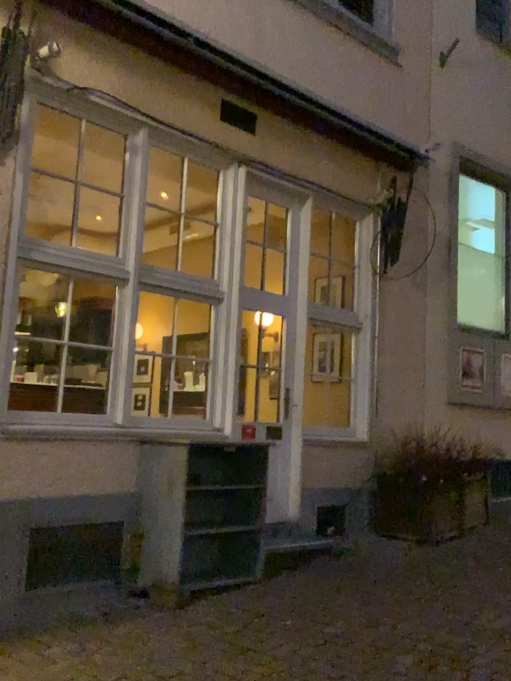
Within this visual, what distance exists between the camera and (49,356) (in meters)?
4.74

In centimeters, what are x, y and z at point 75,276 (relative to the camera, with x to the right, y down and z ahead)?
(-106, -38, 482)

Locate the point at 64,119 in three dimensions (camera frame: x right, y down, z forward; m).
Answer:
(-1.16, -1.34, 4.90)

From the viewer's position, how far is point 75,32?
15.6 feet

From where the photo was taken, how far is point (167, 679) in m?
3.61

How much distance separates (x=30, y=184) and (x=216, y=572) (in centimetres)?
253

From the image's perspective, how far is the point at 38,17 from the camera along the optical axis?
458cm

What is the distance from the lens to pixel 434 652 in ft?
12.7

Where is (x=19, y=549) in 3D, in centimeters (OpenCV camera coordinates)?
(-125, 110, 438)

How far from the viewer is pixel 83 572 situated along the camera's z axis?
474 centimetres

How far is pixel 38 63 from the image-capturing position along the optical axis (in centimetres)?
461

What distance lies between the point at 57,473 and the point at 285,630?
1.54 metres

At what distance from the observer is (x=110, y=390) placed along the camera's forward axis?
4.94 m

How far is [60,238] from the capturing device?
4915mm
